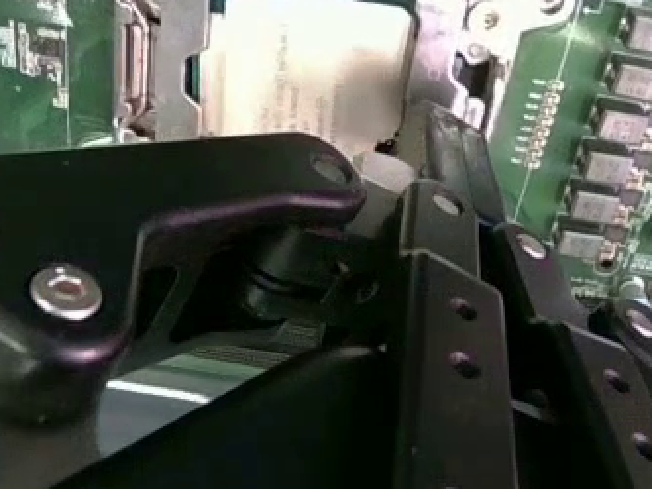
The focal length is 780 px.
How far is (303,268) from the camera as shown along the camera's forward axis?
11.2cm

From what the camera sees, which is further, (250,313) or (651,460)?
(250,313)

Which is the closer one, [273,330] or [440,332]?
[440,332]

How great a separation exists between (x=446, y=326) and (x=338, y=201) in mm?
29

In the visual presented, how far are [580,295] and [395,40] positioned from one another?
0.085 metres

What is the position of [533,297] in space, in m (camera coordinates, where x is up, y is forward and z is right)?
(-0.008, 0.111, 0.030)

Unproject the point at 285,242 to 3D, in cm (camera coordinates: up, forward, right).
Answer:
(0.0, 11.0, -0.5)

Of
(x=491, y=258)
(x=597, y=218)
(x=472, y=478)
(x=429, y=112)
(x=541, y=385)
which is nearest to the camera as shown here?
(x=472, y=478)

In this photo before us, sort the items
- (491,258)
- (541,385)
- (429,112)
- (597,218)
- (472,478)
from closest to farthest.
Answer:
(472,478) < (541,385) < (491,258) < (429,112) < (597,218)

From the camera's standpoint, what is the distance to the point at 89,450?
77 millimetres

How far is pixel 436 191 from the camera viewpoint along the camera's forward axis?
125 millimetres

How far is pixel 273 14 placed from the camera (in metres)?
0.157

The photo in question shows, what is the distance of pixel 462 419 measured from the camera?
77 mm

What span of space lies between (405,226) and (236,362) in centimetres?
11.7

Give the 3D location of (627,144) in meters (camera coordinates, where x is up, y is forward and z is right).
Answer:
(0.023, 0.171, 0.068)

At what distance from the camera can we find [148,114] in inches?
6.94

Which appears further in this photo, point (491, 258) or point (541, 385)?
point (491, 258)

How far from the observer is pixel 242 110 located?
17.0 cm

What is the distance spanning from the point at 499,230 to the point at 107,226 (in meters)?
0.067

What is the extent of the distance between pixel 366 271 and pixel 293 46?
6.5cm

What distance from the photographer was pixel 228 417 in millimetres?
77

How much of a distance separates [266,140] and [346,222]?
0.017 m

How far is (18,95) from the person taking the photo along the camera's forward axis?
182 mm
